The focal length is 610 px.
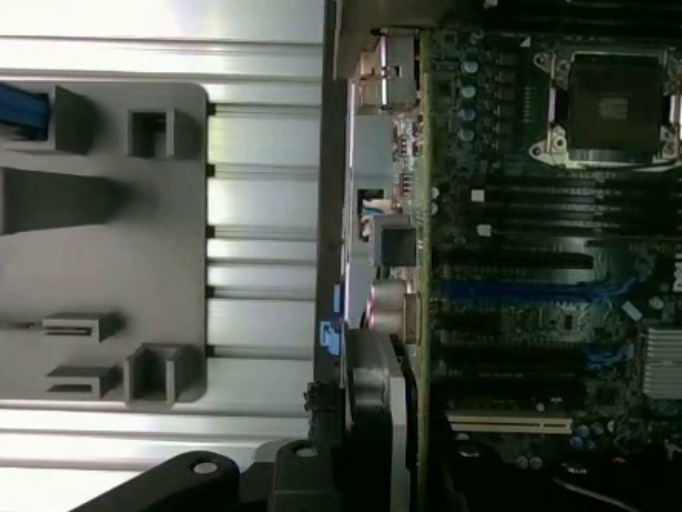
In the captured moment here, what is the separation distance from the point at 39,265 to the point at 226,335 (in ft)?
0.427

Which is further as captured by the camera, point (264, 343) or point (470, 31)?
point (264, 343)

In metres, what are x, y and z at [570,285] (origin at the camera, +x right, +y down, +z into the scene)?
(0.144, 0.018, 0.380)

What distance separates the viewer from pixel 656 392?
1.257 ft

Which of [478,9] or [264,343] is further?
[264,343]

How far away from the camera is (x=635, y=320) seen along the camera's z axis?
384 millimetres

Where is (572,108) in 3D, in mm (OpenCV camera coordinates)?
(143, -91, 368)

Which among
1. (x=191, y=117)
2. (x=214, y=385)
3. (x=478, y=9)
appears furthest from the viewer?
(x=214, y=385)

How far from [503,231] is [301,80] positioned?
0.159 metres

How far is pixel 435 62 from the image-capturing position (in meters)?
0.367

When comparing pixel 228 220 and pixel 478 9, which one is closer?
pixel 478 9

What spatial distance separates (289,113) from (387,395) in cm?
29.2

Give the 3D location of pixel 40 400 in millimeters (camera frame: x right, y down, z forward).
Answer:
(-203, 97, 410)

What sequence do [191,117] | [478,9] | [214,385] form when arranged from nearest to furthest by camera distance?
[478,9] → [191,117] → [214,385]

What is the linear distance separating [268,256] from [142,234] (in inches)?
3.26

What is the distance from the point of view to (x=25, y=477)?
1.362 feet

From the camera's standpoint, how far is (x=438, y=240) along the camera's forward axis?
1.244 feet

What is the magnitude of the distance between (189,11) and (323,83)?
0.101m

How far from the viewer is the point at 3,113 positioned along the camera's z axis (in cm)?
30.5

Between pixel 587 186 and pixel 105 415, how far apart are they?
34.9 centimetres

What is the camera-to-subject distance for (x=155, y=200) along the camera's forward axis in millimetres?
390

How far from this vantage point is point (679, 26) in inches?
14.26

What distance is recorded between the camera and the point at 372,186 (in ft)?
0.742
